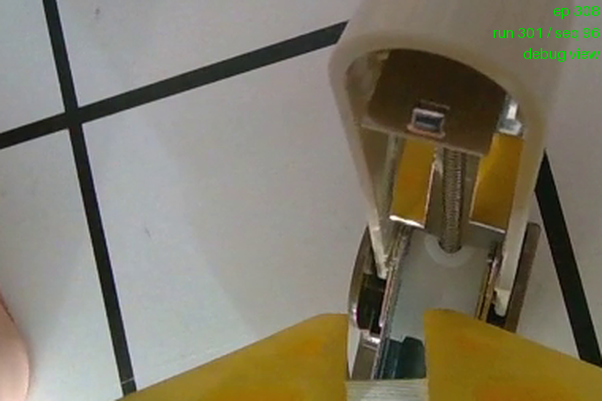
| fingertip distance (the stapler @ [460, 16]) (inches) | 2.3 |
